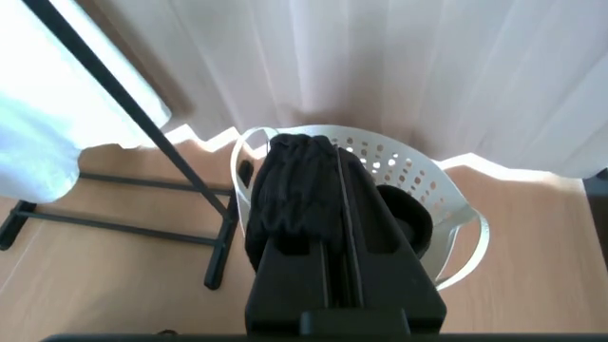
Is point (74,309) nearer the camera than point (22,123) is?
A. Yes B. No
B
Along the viewing direction, how far away is point (174,267)?
A. 0.426 m B. 1.919 m C. 0.201 m D. 0.904 m
D
What's the depth of point (440,143) in this frame?
A. 0.875 m B. 0.398 m
A
Let me know the depth of point (182,68).
A. 0.801 m B. 0.385 m
A
Checking: how far is point (181,311) from my camera right now?
A. 3.161 m B. 1.632 m C. 0.843 m D. 0.435 m
C
